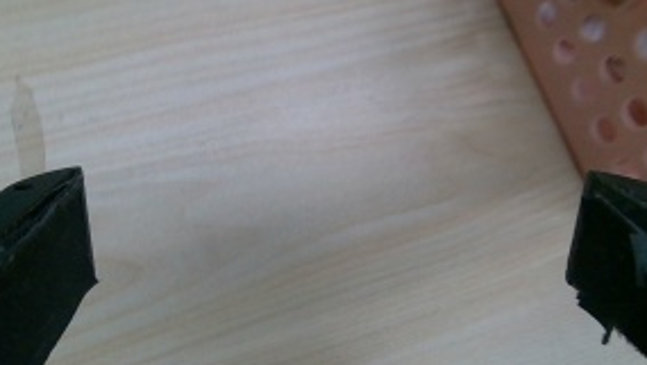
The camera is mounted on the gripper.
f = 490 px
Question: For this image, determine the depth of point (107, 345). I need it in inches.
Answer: 6.2 in

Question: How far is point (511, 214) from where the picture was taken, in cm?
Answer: 18.5 cm

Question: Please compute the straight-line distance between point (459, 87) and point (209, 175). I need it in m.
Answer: 0.102 m

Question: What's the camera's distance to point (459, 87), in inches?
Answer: 7.7 in

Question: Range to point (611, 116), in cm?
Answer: 16.4 cm

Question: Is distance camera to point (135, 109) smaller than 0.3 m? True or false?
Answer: true

